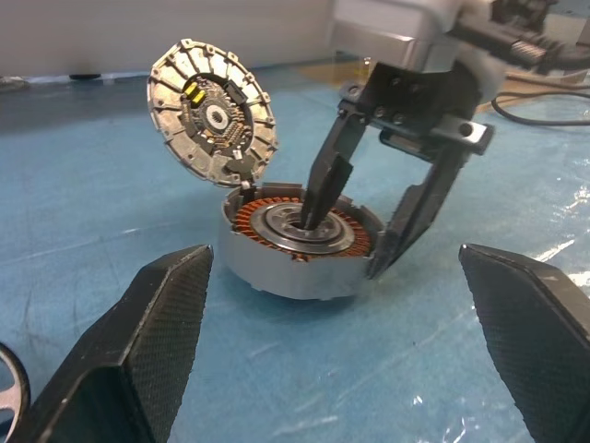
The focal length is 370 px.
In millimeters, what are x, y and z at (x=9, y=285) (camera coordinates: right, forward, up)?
(-160, 198, -34)

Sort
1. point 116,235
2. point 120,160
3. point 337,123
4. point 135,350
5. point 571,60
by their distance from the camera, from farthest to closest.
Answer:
1. point 120,160
2. point 116,235
3. point 337,123
4. point 571,60
5. point 135,350

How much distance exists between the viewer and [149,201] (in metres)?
0.278

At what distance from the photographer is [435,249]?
0.807 feet

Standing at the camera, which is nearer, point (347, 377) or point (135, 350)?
point (135, 350)

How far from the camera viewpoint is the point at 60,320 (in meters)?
0.180

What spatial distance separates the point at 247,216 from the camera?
0.206 m

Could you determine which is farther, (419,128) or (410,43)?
(419,128)

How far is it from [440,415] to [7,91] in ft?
2.163

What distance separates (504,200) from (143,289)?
314 millimetres

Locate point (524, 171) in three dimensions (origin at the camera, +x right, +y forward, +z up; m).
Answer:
(0.226, 0.360, 0.054)

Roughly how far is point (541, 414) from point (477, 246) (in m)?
0.040

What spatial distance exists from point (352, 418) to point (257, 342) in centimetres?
5.5

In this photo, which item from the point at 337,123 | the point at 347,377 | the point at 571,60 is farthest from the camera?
the point at 337,123

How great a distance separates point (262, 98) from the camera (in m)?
0.229

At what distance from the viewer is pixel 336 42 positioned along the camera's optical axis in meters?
0.131

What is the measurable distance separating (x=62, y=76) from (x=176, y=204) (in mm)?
501

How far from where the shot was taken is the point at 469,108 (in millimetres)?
165

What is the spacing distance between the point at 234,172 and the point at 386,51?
0.123 metres

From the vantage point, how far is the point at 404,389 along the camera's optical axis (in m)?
0.159

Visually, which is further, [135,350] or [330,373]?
[330,373]

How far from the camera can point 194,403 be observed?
14.9 cm

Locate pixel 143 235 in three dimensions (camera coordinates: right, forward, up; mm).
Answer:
(-103, 242, -7)
